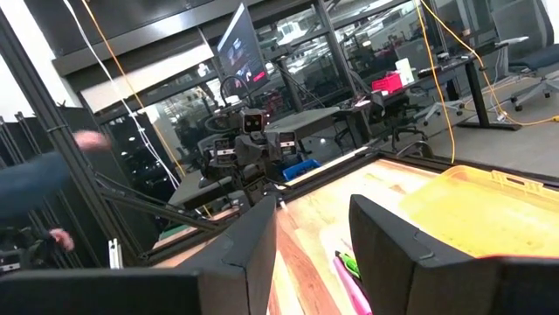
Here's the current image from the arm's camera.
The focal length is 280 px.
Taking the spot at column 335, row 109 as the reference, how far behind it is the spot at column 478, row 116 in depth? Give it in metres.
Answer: Behind the spot at column 335, row 109, at a greater camera distance, sits the spot at column 478, row 116, by 1.80 metres.
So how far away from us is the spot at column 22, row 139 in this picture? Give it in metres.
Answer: The camera's distance to the spot at column 22, row 139 comes out to 2.31 metres.
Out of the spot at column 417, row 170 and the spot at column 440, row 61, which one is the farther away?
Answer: Between the spot at column 440, row 61 and the spot at column 417, row 170, the one that lies farther from the camera is the spot at column 440, row 61.
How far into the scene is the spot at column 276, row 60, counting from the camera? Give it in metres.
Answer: The range from the camera to the spot at column 276, row 60 is 1.57 metres.
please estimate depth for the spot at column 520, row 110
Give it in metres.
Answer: The camera depth at the spot at column 520, row 110 is 2.99 metres.
